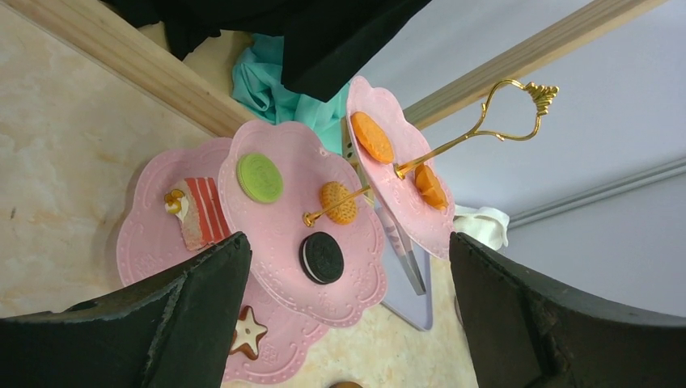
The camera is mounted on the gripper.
If the items were listed from top to bottom as they appear in the image, would the black round at <320, 250> come before the green round at <260, 181>?
a) yes
b) no
Answer: b)
To carry the orange sweet at <372, 137> over to the green round at <260, 181>, should the arm head toward the left side of the frame?
a) no
b) yes
Answer: b)
If a robot told to pick up whichever of the green round at <260, 181> or the orange sweet at <372, 137> is on the left grabbed the wrong one, which did it grab?
a) the orange sweet
b) the green round
Answer: a)
